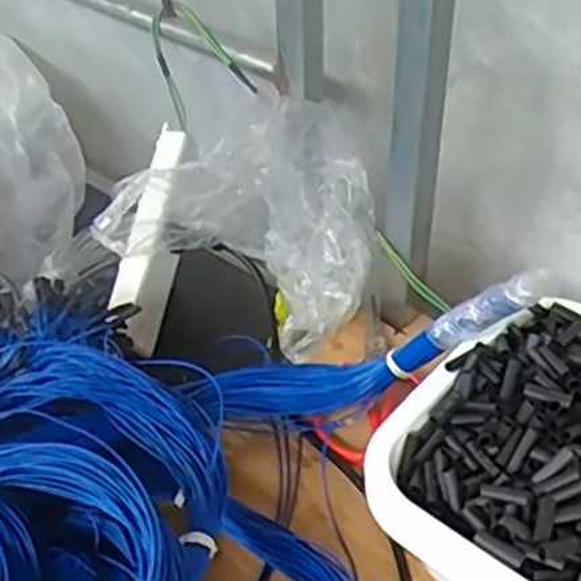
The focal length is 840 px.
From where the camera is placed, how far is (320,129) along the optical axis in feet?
2.009

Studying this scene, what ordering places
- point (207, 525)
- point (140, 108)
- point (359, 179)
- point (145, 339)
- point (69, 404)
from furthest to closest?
point (140, 108), point (145, 339), point (359, 179), point (69, 404), point (207, 525)

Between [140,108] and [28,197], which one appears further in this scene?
[140,108]

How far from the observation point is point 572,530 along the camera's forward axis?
1.377 feet

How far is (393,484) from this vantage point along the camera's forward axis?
458mm

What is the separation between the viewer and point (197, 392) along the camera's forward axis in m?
0.538

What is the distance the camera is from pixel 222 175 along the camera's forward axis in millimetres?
651

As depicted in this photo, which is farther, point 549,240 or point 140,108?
point 140,108

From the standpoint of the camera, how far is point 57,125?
2.869ft

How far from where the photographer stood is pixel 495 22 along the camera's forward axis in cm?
57.9

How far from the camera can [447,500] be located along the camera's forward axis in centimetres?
44.1

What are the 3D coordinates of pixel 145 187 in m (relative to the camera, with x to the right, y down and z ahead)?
(-0.116, -0.082, 0.675)

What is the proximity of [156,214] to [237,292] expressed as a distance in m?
0.123

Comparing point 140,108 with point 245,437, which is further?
point 140,108

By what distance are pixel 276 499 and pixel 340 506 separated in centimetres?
4.2

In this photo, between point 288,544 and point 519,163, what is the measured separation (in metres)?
0.325

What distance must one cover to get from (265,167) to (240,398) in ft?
0.520

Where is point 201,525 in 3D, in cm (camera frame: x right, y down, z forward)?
(-5.0, 13.1, 46.3)

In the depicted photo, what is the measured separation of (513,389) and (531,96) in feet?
0.735

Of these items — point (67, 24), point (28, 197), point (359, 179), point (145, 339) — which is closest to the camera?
point (359, 179)

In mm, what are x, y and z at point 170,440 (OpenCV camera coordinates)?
(-72, 90, 499)

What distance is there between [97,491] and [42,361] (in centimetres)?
12.1

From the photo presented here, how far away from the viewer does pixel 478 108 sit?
0.623 m
